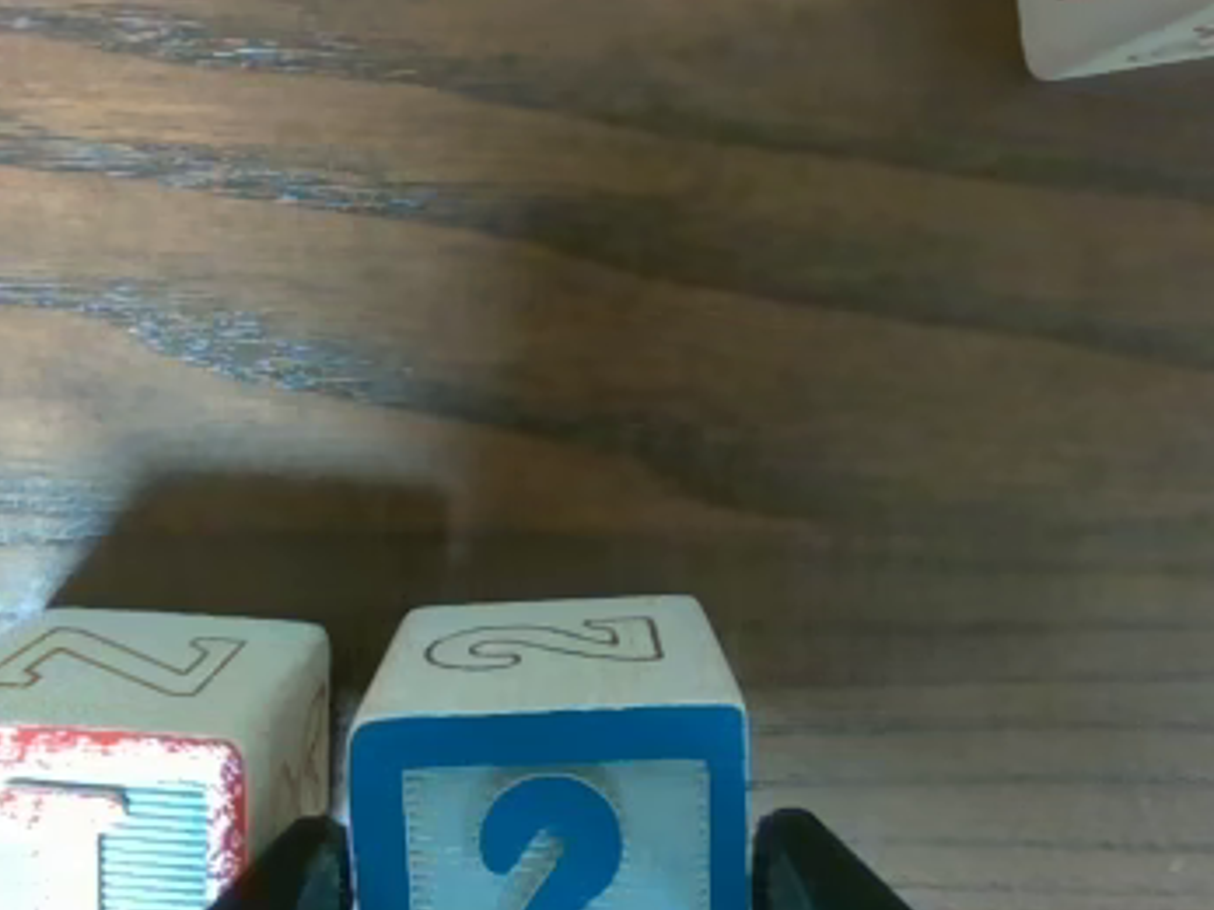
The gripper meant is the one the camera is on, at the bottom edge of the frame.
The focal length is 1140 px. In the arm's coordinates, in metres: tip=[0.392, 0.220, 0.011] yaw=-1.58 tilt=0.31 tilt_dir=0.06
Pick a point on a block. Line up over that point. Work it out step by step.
Block: at (544, 743)
Spot straight below the gripper: (536, 905)
Gap right in the image ≈ 0.001 m
Gap up in the image ≈ 0.018 m
Image right, in the arm's axes = (cos(yaw), sin(yaw)) = (cos(-1.58), sin(-1.58)) = (-0.009, -1.000)
Image up, in the arm's axes = (-sin(yaw), cos(yaw)) = (1.000, -0.009)
Move = gap right × image right + gap up × image up = 0.001 × (-0.009, -1.000) + 0.018 × (1.000, -0.009) = (0.018, -0.001) m
Goal = tip + move = (0.392, 0.220) + (0.018, -0.001) = (0.410, 0.219) m
Distance to move = √(0.018² + (-0.001)²) = 0.018 m
Lined up before moving (within 0.02 m)? 0.018 < 0.02, so yes
